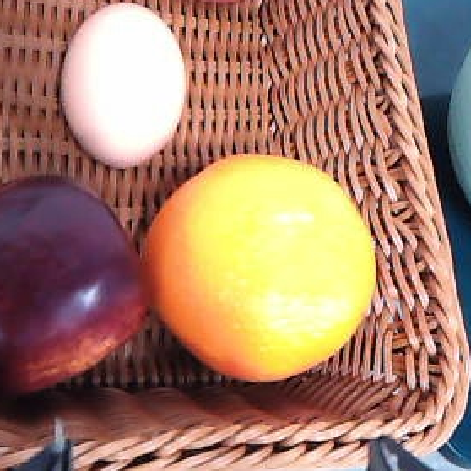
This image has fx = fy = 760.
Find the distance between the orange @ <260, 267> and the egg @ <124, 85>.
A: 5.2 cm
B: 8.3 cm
B: 8.3 cm

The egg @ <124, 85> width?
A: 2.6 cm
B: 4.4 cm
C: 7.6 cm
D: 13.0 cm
B: 4.4 cm

